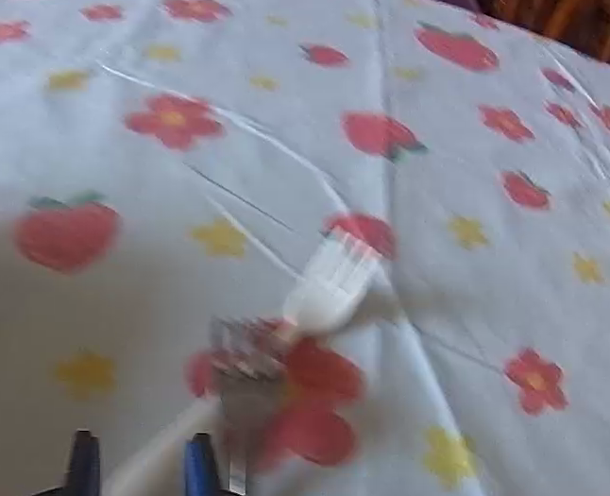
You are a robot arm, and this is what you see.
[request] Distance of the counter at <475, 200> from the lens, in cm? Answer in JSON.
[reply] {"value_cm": 33.5}
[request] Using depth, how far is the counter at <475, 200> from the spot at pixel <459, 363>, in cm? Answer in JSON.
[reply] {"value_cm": 11.9}
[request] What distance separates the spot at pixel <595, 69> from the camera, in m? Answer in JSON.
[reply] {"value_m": 0.558}
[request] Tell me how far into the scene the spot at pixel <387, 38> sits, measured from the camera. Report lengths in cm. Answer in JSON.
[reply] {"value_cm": 47.2}
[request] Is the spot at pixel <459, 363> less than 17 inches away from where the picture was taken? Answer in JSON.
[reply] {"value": true}
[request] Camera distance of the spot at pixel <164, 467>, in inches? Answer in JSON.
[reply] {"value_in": 7.3}
